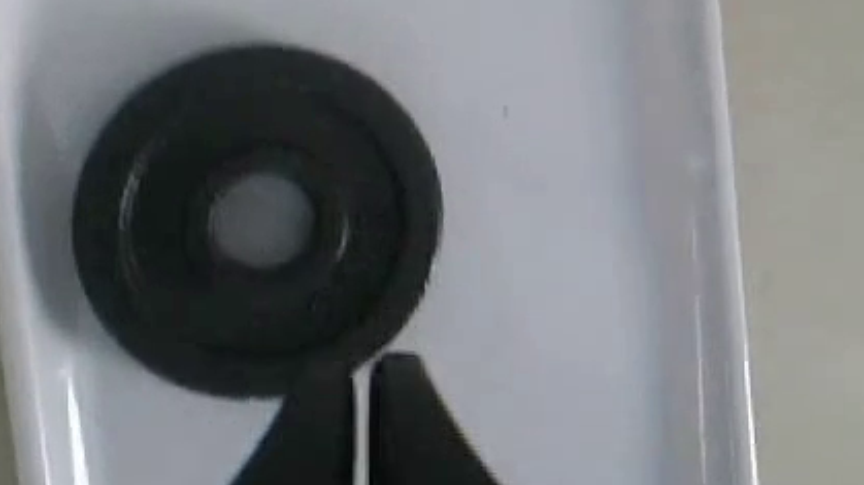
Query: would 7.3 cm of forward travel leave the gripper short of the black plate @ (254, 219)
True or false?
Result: true
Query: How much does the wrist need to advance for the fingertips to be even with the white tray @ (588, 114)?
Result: approximately 16.3 cm
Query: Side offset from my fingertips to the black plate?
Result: left 2.9 cm
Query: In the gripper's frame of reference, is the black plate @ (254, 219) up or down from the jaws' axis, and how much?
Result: down 3.4 cm
